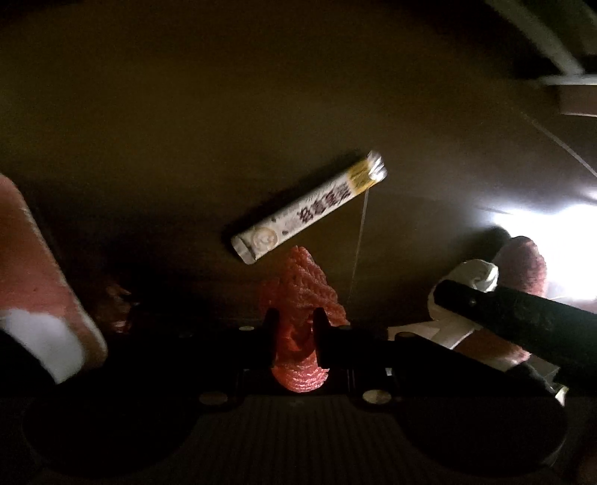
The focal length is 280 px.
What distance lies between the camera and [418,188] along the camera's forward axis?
26.8 centimetres

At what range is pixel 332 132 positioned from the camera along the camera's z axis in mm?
237

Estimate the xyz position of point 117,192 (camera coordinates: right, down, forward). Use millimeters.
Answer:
(-165, -51, 220)

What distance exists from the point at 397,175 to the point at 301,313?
0.197 m

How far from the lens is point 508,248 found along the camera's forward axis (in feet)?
0.934

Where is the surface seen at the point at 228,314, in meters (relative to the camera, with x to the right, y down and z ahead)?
(-0.069, 0.069, 0.278)

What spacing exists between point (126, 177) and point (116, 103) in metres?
0.072

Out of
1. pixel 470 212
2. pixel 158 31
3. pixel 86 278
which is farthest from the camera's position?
pixel 470 212

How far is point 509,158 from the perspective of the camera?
10.85 inches

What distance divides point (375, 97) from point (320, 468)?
0.896 ft

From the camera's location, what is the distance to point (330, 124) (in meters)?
0.234

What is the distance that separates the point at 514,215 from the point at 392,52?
0.901 ft

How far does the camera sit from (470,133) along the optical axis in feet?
0.841

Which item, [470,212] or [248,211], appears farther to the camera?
[470,212]

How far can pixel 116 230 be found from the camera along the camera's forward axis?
0.757ft

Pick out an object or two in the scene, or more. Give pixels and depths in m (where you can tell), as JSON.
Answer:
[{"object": "red foam fruit net", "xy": [298, 283]}, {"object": "pink slipper", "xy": [37, 298]}, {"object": "fuzzy dark red slipper", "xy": [522, 265], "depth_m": 0.257}, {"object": "pale ledge", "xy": [571, 80]}, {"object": "wad", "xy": [474, 274]}]

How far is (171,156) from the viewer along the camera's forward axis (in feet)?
0.723

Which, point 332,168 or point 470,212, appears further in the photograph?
point 470,212
